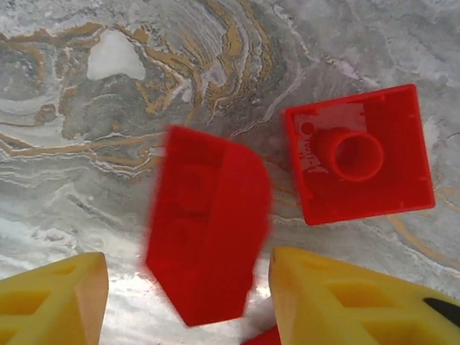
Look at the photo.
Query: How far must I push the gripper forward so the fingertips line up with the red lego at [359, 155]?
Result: 10mm
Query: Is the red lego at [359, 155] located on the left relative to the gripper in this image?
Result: no
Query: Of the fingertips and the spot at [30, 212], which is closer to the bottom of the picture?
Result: the fingertips
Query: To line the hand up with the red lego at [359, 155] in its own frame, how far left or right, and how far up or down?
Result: right by 46mm; up by 29mm
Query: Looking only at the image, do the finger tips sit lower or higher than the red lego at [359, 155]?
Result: lower
